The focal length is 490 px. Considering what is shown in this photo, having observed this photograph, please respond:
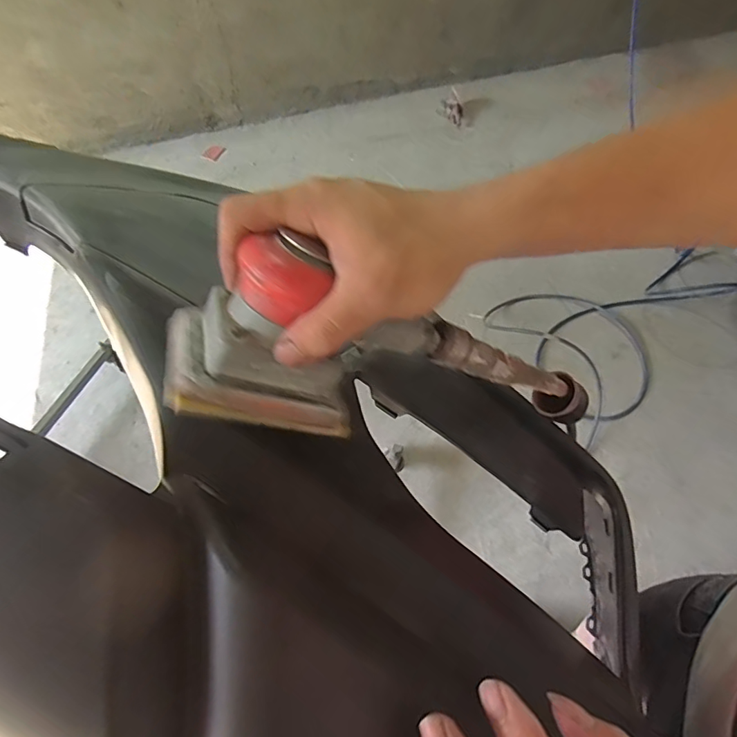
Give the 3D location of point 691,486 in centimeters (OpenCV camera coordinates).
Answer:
(88.0, 32.1, 133.1)

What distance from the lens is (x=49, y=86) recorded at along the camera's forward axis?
2041mm

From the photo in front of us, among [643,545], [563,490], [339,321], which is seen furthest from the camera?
[643,545]

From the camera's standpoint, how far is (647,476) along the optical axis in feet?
4.429

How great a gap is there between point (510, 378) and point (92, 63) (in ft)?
8.073

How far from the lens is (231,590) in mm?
200

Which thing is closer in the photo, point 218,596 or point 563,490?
point 218,596

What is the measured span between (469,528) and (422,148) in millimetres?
1594

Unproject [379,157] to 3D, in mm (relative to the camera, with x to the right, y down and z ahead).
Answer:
(47, -928, 2148)

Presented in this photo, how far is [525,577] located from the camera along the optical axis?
1.239 meters

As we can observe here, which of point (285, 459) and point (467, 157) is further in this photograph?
point (467, 157)

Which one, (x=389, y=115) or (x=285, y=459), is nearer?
(x=285, y=459)

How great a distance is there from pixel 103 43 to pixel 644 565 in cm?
263.6

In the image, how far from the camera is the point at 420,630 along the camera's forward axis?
10.59 inches

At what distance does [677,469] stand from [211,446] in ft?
4.839

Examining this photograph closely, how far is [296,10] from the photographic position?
6.621 ft

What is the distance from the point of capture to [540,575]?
1237 mm

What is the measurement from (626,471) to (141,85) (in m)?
2.424

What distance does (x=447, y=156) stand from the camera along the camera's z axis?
2104 millimetres

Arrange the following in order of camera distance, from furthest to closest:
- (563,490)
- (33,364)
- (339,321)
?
1. (33,364)
2. (563,490)
3. (339,321)

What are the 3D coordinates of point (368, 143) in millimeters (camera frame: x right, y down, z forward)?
(2, -985, 2140)

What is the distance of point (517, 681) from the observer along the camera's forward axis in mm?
274

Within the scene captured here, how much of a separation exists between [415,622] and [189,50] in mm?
2439
